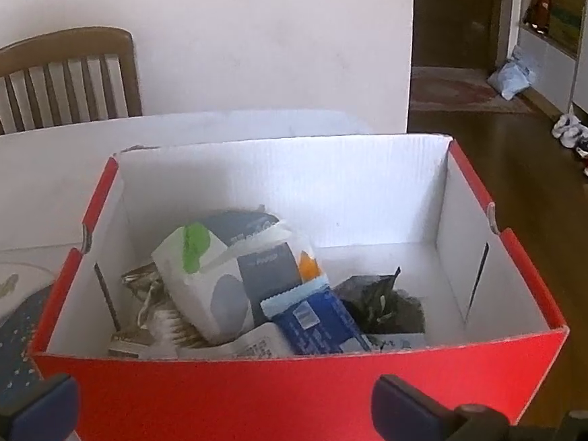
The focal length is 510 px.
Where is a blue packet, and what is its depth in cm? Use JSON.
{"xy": [314, 321], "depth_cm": 29.2}
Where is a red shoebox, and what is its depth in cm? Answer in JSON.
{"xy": [378, 202], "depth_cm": 38.8}
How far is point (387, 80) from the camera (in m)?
1.199
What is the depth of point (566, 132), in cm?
179.1
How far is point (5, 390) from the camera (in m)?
0.336
